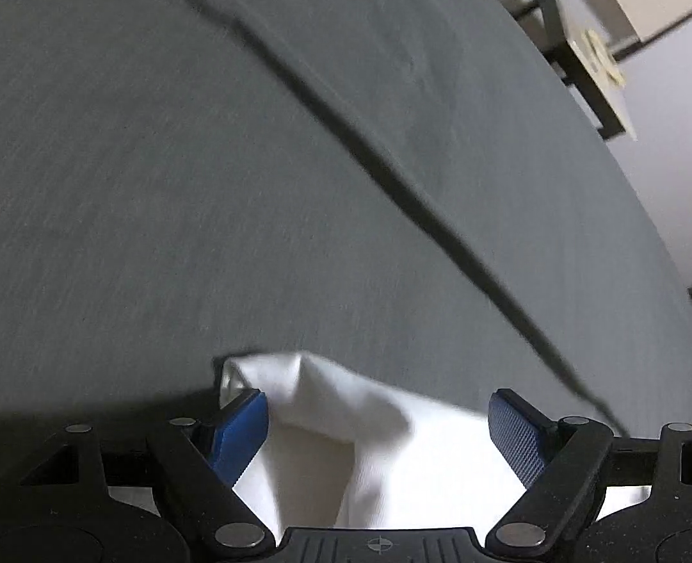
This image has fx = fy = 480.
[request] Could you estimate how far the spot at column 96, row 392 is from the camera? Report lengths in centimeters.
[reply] The camera is 11.8 cm from the spot at column 96, row 392.
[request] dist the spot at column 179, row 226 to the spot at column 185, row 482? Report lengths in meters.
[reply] About 0.094 m, straight-line.
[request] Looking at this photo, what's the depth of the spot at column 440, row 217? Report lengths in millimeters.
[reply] It's roughly 240 mm from the lens.
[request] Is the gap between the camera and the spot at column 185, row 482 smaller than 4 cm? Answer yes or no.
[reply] no
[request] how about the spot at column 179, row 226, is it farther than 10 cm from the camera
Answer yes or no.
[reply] yes
